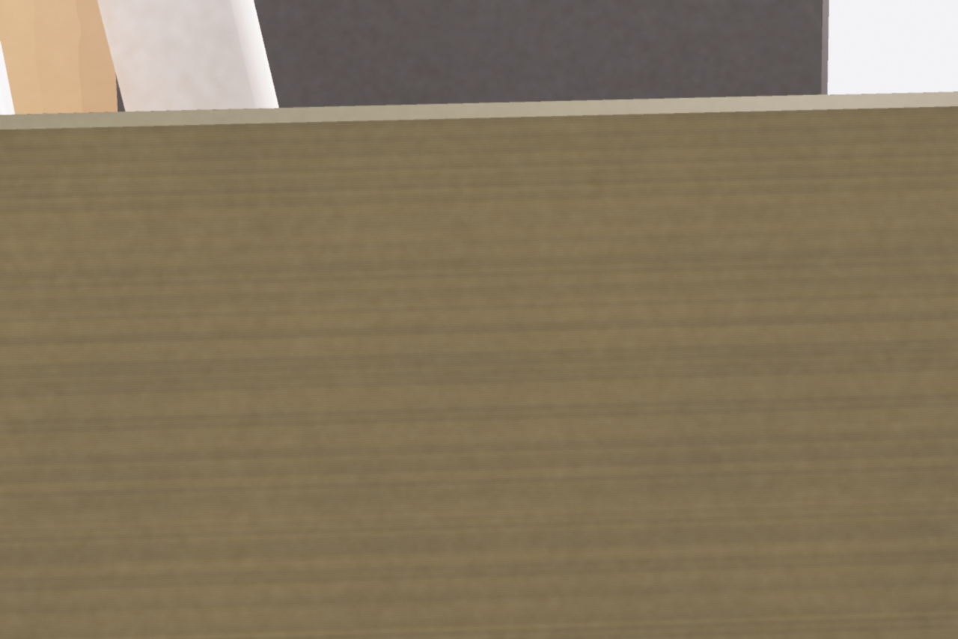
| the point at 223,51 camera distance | 1057 mm. |
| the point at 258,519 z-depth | 777 mm. |
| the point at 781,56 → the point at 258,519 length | 883 mm. |
